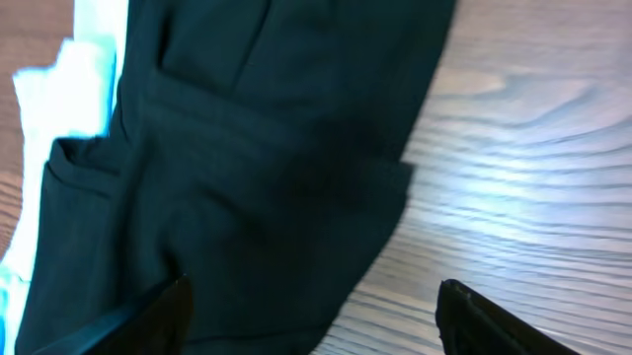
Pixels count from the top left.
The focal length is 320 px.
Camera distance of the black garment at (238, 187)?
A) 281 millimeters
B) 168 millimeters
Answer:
B
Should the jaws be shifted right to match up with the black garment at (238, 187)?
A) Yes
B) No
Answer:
B
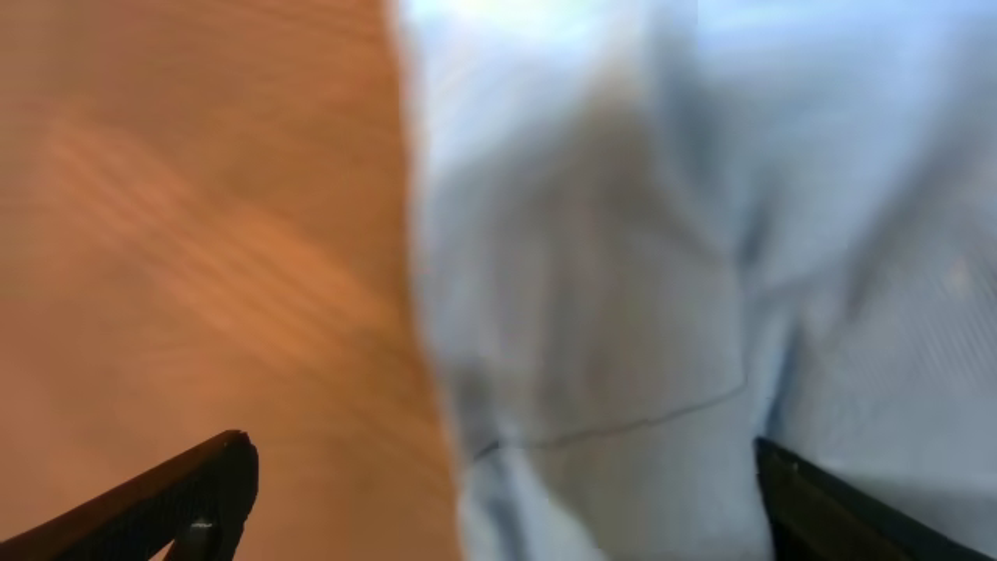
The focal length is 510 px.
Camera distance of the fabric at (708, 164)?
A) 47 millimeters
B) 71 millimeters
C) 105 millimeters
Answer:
C
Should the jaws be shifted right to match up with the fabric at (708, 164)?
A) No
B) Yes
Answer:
B
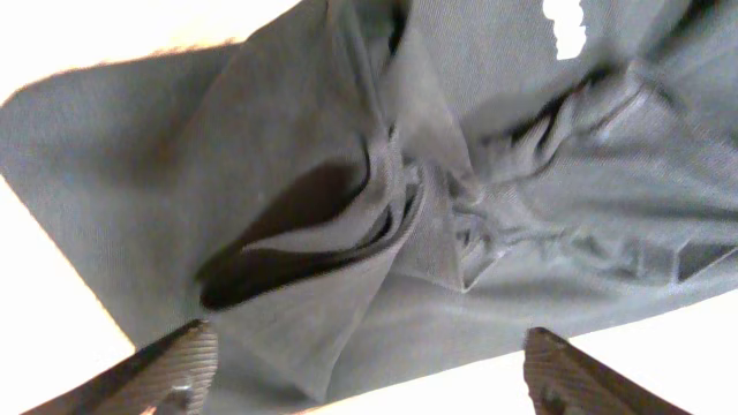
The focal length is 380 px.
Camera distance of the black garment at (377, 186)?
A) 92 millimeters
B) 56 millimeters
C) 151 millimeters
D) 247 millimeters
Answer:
C
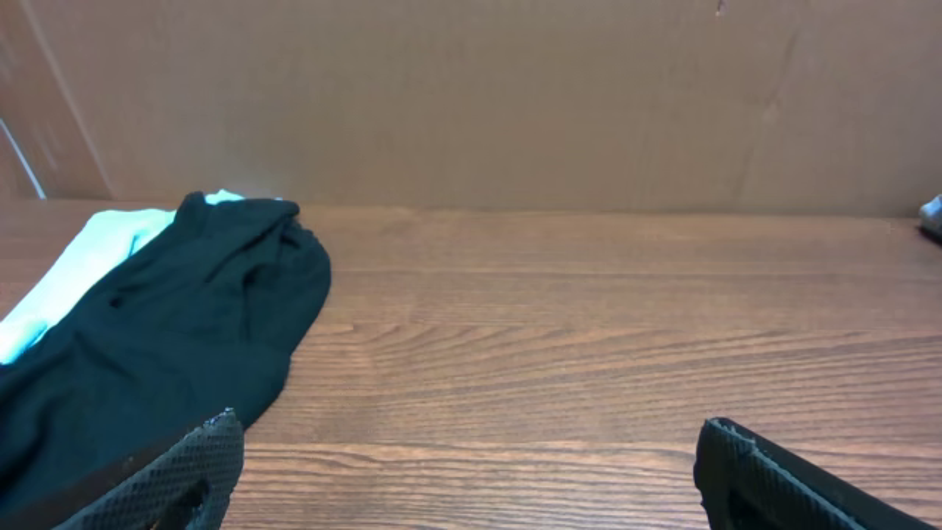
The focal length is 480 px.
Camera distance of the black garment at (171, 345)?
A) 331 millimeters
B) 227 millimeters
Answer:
A
